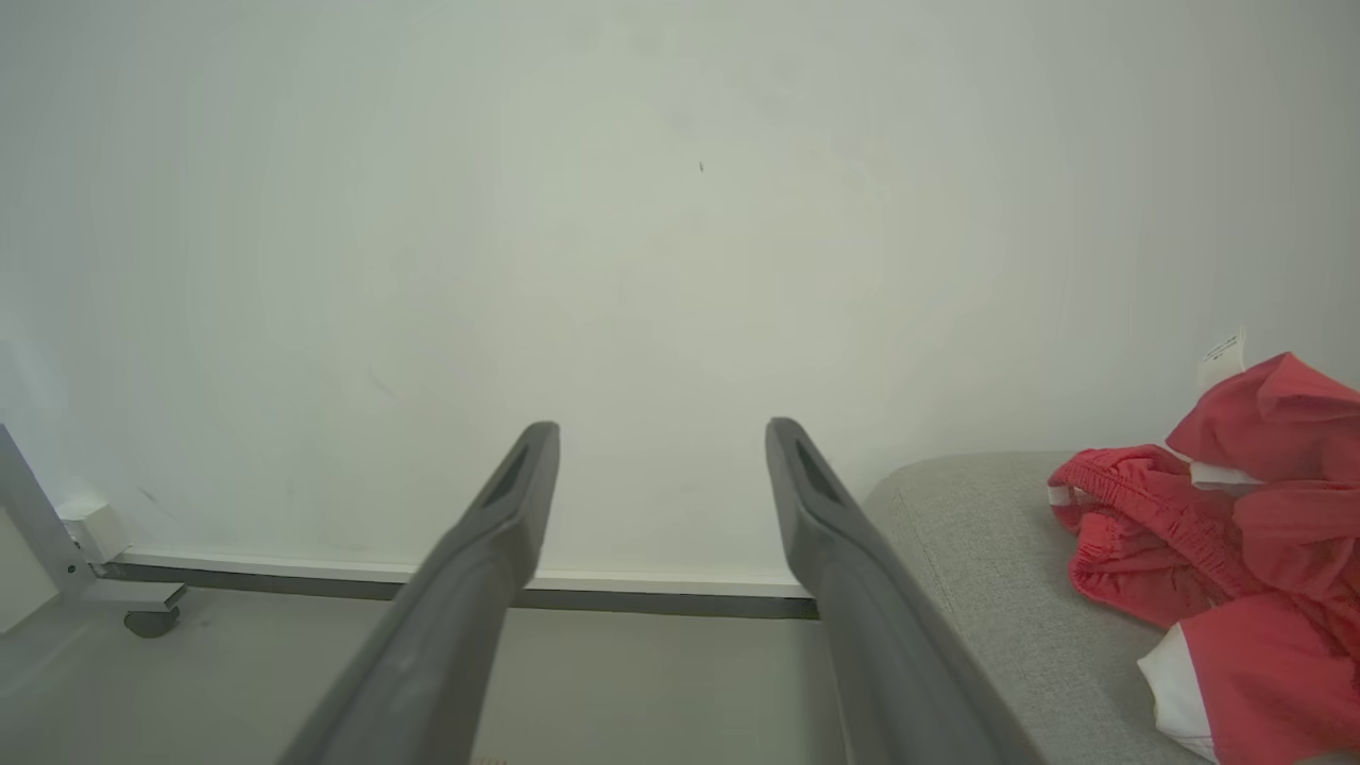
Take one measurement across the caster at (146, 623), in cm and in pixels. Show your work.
True span ≈ 7.2 cm
Endpoints: (126, 626), (177, 621)
Span in pixels = √((177 − 126)² + (626 − 621)²) = 51 px
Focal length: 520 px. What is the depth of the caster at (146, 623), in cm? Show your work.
Distance = focal length × true span ÷ span in pixels = 520 × 7.2 ÷ 51 = 73.4 cm
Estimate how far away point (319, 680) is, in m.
0.65
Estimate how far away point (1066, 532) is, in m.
0.35
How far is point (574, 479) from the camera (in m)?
0.66
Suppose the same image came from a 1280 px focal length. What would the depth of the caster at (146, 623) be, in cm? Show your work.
Distance = focal length × true span ÷ span in pixels = 1280 × 7.2 ÷ 51 = 180.7 cm
